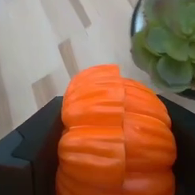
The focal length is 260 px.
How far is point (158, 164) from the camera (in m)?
0.07
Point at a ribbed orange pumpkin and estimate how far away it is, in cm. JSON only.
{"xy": [116, 131], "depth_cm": 7.1}
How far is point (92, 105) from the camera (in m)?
0.08
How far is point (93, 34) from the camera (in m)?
0.27
